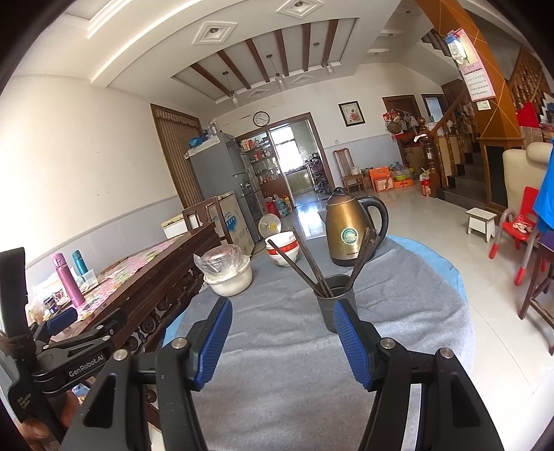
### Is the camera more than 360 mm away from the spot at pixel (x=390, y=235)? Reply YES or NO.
YES

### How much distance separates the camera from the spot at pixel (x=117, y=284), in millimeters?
It's roughly 588 mm from the lens.

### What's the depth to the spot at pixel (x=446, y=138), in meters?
About 2.084 m from the camera.

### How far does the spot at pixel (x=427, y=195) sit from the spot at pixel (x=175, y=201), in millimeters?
3665 mm or so.

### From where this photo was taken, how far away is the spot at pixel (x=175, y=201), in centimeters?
I'd say 240.9 cm.

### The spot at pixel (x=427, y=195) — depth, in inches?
Somewhere near 106.5 in.

